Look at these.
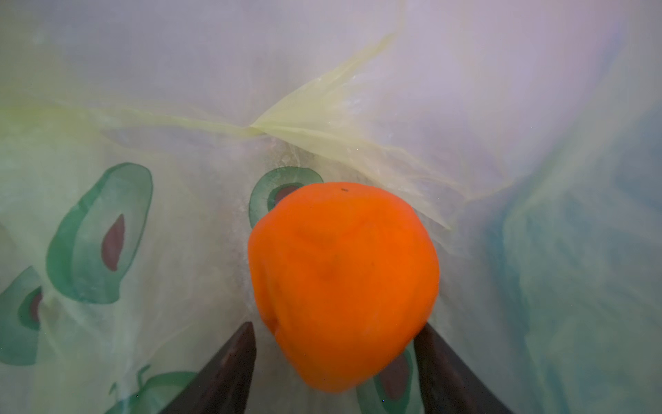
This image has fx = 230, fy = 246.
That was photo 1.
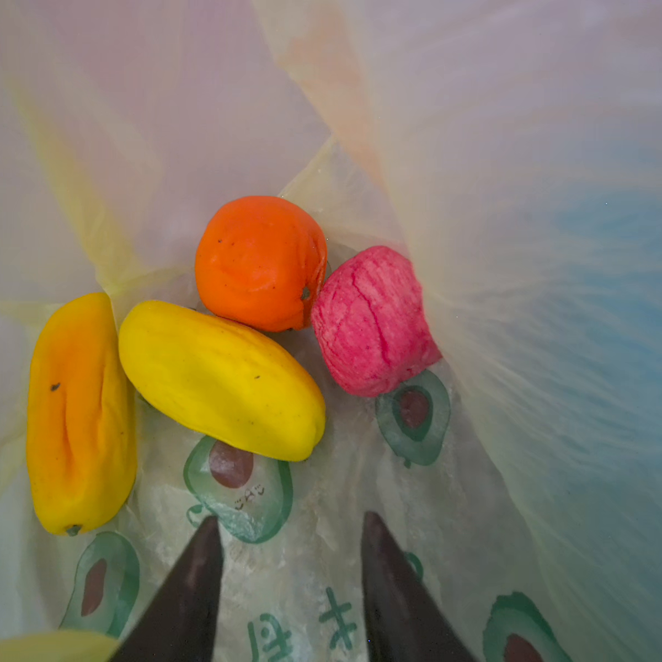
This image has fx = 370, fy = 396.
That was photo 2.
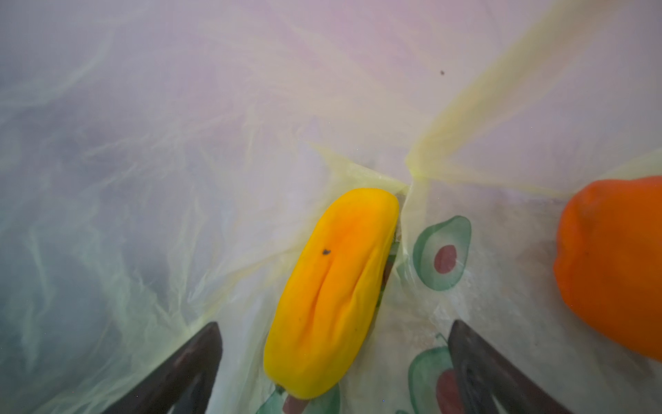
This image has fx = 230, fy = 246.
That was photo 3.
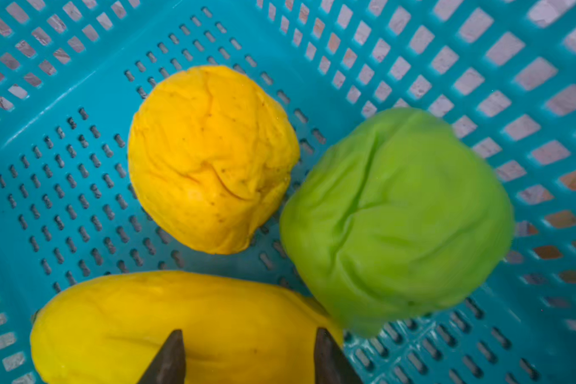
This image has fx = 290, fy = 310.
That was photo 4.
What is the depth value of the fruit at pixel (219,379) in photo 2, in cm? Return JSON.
{"value_cm": 17.9}
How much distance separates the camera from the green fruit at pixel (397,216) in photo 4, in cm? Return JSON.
{"value_cm": 8.4}
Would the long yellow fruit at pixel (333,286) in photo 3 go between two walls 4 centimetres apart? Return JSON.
{"value": false}
